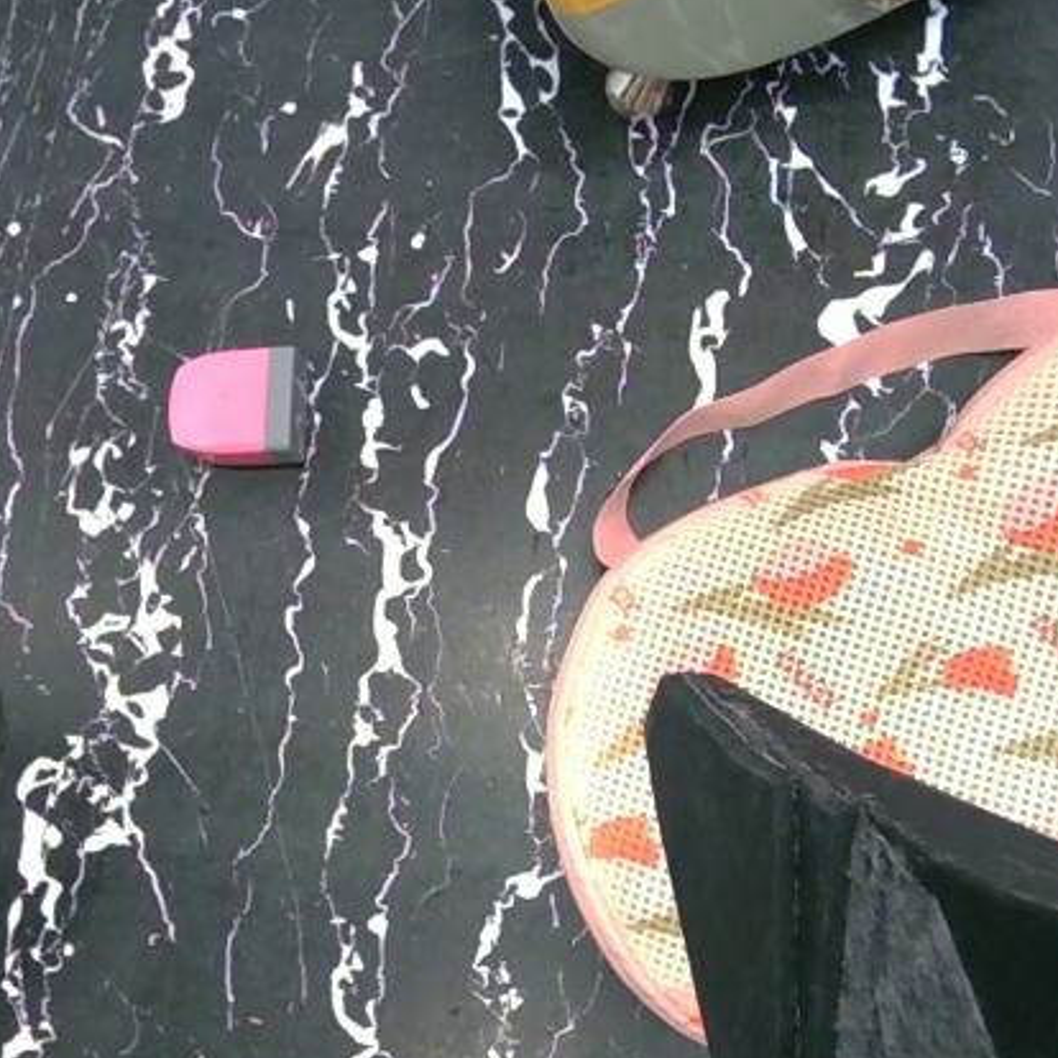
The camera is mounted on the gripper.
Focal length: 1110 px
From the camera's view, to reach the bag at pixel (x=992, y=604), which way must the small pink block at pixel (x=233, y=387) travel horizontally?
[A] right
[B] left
A
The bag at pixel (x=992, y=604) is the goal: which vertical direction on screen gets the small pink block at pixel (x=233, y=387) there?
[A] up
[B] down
B
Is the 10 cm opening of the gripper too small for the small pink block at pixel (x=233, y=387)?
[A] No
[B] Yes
A
